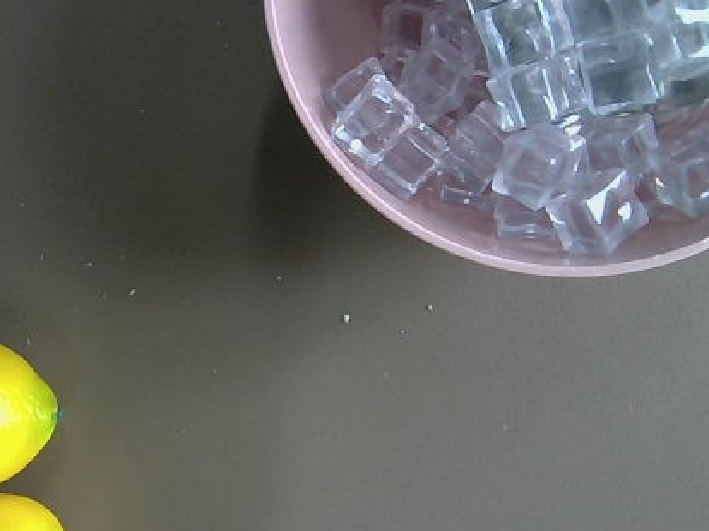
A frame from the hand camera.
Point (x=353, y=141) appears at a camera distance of 29 centimeters.
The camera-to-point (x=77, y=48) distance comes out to 35 centimeters.
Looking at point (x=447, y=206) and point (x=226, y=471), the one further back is point (x=226, y=471).
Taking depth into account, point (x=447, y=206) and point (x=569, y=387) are 11 centimeters apart.
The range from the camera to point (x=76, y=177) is 35 centimeters.
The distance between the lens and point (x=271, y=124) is 35 centimeters.
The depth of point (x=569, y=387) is 36 centimeters.
